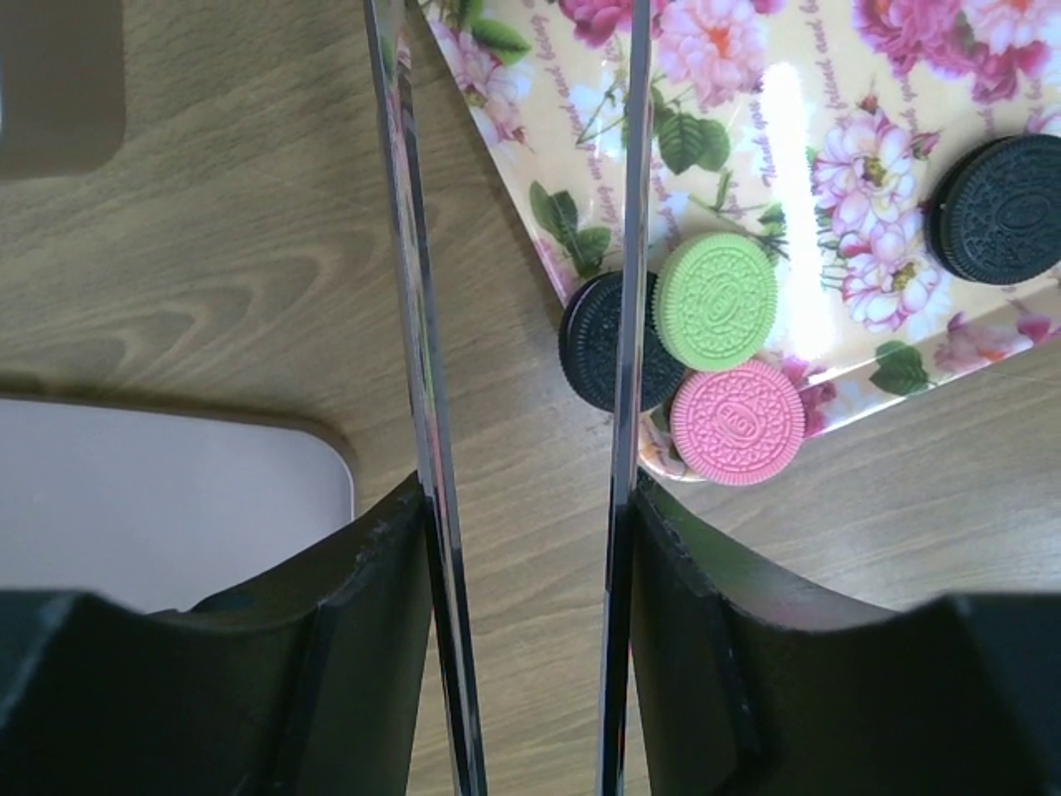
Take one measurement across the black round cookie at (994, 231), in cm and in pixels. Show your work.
Actual size ≈ 4.3 cm
Endpoints: (994, 143), (994, 284)
Size in the image = 284 − 143 = 141 px
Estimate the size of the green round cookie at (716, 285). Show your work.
Actual size ≈ 4.3 cm
Endpoints: (716, 234), (716, 370)
Size in the image = 370 − 234 = 136 px
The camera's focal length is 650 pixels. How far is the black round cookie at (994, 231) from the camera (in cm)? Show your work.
Depth = focal length × actual size / size in the image = 650 × 4.3 / 141 = 19.8 cm
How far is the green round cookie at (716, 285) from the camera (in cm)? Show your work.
Depth = focal length × actual size / size in the image = 650 × 4.3 / 136 = 20.6 cm
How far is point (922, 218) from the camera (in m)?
0.212
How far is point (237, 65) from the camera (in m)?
0.195
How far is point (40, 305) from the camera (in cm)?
22.2
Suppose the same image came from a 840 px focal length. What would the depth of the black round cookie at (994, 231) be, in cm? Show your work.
Depth = focal length × actual size / size in the image = 840 × 4.3 / 141 = 25.6 cm
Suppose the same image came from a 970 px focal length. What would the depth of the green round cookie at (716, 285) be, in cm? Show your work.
Depth = focal length × actual size / size in the image = 970 × 4.3 / 136 = 30.7 cm
